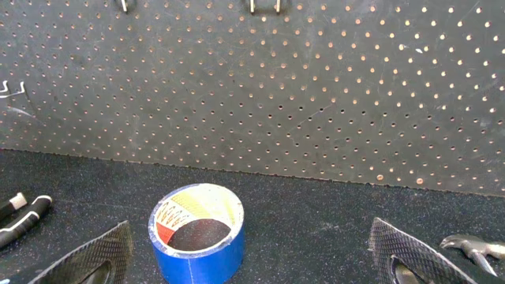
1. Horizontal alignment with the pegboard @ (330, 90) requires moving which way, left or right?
Right
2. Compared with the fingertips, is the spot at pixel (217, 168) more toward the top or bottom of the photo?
Top
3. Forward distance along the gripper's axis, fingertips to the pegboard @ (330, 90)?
24 cm
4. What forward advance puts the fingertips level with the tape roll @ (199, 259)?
6 cm
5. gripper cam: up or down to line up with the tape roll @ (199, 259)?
Down
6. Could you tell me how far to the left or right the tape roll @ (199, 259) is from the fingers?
Left: 4 cm
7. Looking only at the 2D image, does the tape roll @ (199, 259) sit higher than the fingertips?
No
